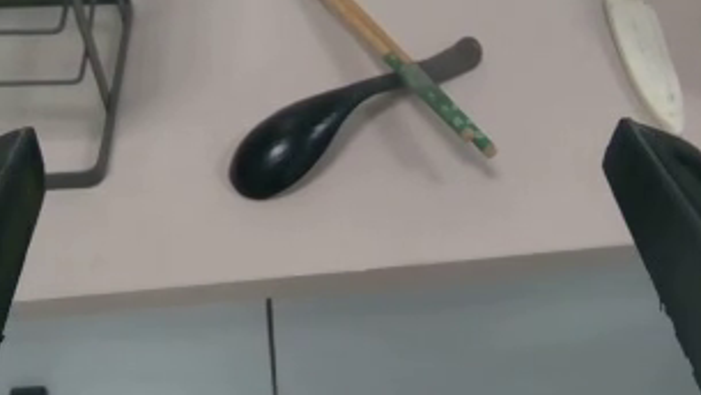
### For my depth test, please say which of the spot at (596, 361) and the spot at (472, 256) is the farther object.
spot at (596, 361)

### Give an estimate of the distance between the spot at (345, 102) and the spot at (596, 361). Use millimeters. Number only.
263

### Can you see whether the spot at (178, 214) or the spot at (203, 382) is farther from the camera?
spot at (203, 382)

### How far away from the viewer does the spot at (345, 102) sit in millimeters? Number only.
375

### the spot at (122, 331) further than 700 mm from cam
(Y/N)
N

